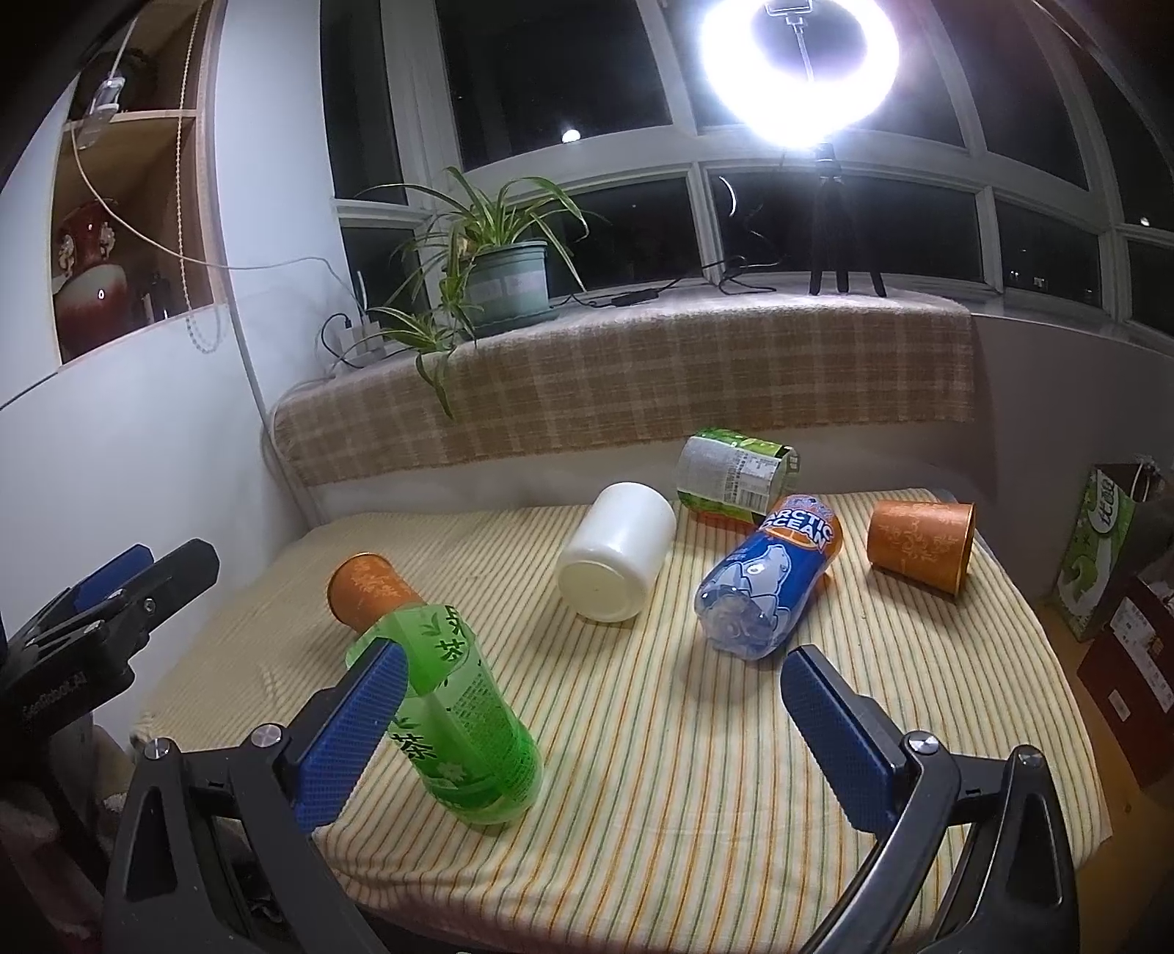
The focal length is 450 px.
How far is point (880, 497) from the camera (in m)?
0.407
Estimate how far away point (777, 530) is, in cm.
29.4
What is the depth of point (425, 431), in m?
0.531
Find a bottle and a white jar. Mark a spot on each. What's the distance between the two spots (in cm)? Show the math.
Bottle: at (467, 743), depth ≈ 17.2 cm
White jar: at (613, 558), depth ≈ 30.5 cm
Difference in the image plane ≈ 9.7 cm
Depth difference = 30.5 − 17.2 = 13.3 cm
Distance = √(difference in the image plane² + depth difference²) = √(9.7² + 13.3²) = 16.5 cm
